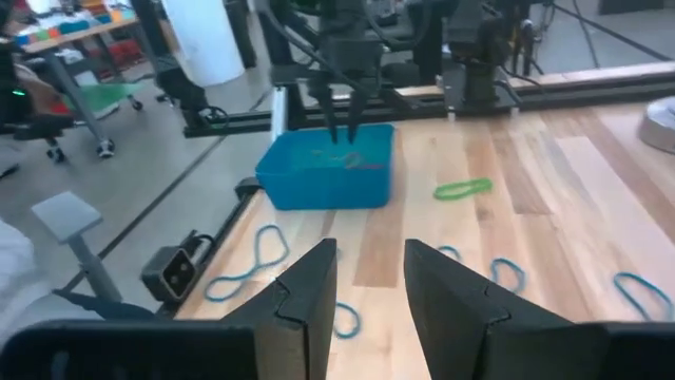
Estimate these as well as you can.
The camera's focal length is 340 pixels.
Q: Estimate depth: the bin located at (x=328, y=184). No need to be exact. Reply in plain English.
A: Relative to the camera, the bin located at (x=328, y=184) sits at a depth of 0.4 metres.
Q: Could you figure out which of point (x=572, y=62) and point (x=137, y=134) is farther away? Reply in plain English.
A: When point (x=572, y=62) and point (x=137, y=134) are compared by camera distance, the farther is point (x=137, y=134).
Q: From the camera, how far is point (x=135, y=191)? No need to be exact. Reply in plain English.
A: Point (x=135, y=191) has a depth from the camera of 2.4 metres.
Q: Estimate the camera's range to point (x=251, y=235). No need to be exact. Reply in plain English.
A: Point (x=251, y=235) has a depth from the camera of 0.5 metres.
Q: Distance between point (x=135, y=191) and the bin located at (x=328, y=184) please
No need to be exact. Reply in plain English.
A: The vector from point (x=135, y=191) to the bin located at (x=328, y=184) has a length of 2.4 metres.
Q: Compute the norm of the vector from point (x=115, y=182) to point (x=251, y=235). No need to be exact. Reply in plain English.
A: The actual distance between point (x=115, y=182) and point (x=251, y=235) is close to 2.7 metres.
